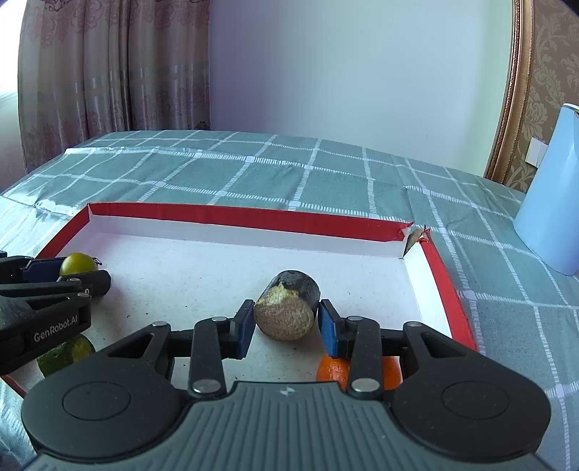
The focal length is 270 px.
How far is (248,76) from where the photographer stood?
1012 millimetres

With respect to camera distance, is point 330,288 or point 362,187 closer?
point 330,288

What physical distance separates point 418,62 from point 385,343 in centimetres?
98.8

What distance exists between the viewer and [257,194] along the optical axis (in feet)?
1.055

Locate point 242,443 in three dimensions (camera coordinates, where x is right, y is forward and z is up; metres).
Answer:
(-0.008, 0.040, -0.038)

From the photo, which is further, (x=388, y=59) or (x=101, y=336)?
(x=388, y=59)

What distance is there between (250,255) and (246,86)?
3.555ft

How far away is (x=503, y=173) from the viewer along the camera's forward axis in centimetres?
65.5

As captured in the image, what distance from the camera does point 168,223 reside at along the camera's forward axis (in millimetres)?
229

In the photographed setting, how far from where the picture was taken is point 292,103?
3.304ft

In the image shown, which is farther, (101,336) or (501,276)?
(501,276)

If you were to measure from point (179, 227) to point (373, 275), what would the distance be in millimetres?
173

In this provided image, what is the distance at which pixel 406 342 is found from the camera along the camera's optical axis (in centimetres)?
8.0

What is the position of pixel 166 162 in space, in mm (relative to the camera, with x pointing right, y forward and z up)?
(-193, 389, 127)

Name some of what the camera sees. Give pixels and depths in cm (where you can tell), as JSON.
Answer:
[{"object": "shallow red-rimmed box lid", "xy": [253, 219], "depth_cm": 22.5}, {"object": "red box", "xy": [449, 290], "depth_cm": 16.3}, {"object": "grey-green checked tablecloth", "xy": [325, 174], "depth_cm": 38.1}, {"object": "pale blue container", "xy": [554, 203]}]

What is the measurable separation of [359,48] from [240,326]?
1.025 metres

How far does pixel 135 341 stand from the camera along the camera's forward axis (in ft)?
0.242

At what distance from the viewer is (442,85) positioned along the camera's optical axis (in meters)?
0.703
